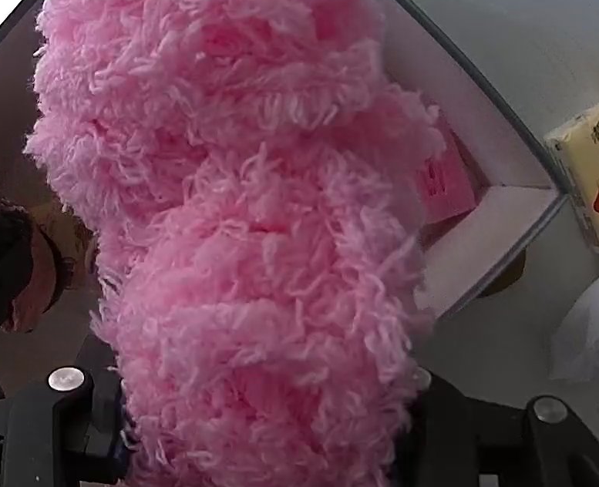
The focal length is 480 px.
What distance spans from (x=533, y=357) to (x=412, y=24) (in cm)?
20.8

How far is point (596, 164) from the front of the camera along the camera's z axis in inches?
8.67

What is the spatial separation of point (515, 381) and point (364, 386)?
230 mm

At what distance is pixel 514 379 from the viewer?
10.25 inches

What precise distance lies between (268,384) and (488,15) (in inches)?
9.62

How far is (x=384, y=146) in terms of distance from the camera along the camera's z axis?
0.09m

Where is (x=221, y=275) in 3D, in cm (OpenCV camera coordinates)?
(-1.2, 0.5, 7.6)

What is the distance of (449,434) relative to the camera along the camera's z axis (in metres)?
0.07

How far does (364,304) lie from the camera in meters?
0.08

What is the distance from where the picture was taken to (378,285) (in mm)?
78

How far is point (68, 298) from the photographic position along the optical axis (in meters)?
0.26

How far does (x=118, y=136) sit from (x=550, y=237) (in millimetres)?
246

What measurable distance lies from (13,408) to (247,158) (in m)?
0.06

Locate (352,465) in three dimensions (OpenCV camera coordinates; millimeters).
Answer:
(10, 39, 76)

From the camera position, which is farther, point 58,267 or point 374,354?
point 58,267

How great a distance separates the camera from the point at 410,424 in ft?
0.26

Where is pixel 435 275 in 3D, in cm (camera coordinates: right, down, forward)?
(5.8, 1.5, 19.8)

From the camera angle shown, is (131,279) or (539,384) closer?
(131,279)

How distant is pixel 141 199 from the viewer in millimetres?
84

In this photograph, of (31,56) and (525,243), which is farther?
(31,56)

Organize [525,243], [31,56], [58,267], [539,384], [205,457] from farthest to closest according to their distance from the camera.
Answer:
[539,384] → [58,267] → [31,56] → [525,243] → [205,457]

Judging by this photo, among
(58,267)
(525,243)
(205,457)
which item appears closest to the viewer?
(205,457)

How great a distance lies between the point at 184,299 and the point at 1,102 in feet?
0.62
